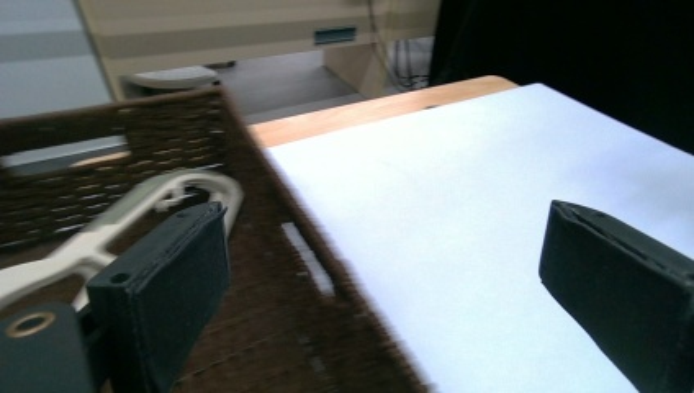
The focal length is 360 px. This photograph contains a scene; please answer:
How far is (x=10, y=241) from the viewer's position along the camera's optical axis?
11.91 inches

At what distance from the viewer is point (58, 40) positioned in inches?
41.67

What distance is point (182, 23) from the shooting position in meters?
1.241

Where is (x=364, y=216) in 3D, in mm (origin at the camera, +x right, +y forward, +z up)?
(18, 380, -22)

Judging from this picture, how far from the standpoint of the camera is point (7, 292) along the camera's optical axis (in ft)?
0.681

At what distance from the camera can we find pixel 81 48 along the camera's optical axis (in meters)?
1.099

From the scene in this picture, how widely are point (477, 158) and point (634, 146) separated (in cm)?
26.8

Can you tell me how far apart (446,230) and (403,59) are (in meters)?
1.766

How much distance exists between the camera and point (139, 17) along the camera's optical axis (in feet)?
3.814

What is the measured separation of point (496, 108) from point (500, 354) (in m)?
0.441

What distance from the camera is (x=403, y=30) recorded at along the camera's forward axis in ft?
5.578

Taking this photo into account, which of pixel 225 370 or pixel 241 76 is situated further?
pixel 241 76

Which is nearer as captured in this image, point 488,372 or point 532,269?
point 488,372

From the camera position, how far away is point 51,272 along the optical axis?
8.89 inches

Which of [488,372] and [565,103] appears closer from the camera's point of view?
[488,372]

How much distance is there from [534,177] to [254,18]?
1.258 m

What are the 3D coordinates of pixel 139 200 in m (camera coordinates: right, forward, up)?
(-0.172, 0.292, -0.003)

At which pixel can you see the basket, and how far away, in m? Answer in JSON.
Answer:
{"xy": [270, 271], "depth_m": 0.307}
